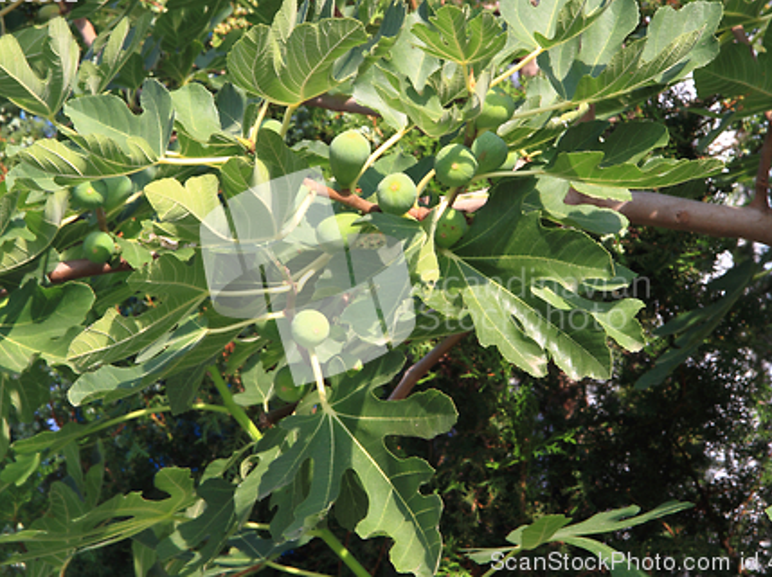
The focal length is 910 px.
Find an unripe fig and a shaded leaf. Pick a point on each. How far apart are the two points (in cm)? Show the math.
Unripe fig: at (348, 157), depth: about 63.5 cm
Shaded leaf: at (297, 60), depth: about 60.9 cm
Offset in the image plane: about 6.9 cm
Depth offset = 63.5 - 60.9 = 2.6 cm
Distance = sqrt(offset in the image plane^2 + depth offset^2) = sqrt(6.9^2 + 2.6^2) = 7.4 cm
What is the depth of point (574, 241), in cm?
65.8
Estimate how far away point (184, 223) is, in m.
0.627
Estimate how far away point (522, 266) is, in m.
0.680
